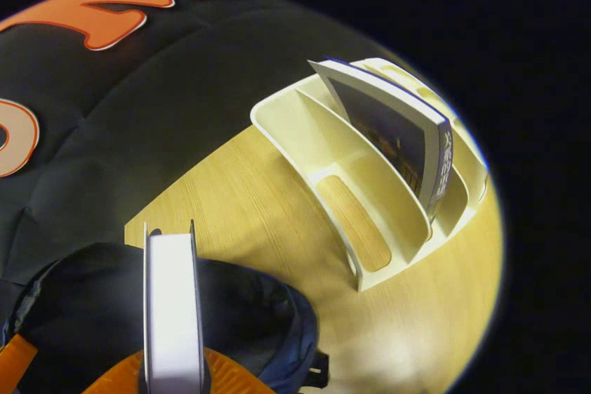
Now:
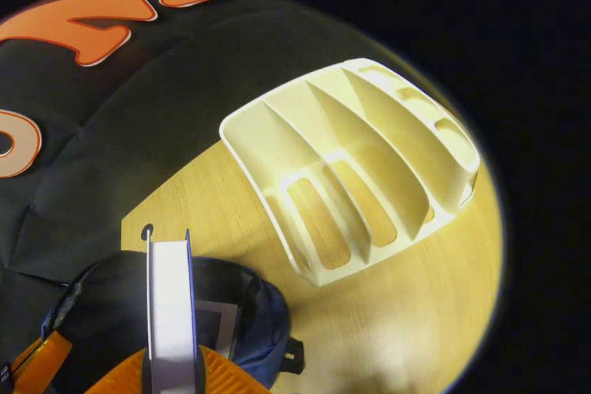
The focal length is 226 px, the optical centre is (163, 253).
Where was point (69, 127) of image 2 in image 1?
[71, 119]
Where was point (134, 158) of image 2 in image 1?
[141, 155]
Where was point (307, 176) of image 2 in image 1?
[336, 173]
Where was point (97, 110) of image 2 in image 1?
[102, 100]
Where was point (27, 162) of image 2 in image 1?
[23, 159]
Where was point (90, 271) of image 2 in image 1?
moved
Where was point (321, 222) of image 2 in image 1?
[357, 220]
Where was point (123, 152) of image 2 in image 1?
[129, 148]
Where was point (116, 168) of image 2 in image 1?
[121, 166]
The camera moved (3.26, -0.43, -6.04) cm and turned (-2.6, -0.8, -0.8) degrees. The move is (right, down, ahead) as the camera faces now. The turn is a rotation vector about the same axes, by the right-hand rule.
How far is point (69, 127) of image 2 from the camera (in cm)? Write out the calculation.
Match in image 1: (71, 119)
Lens distortion: too large to triangulate
Depth by eye ≈ 38.4 cm
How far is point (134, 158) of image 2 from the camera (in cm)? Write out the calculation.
Match in image 1: (141, 155)
Lens distortion: too large to triangulate
Depth by eye ≈ 52.2 cm
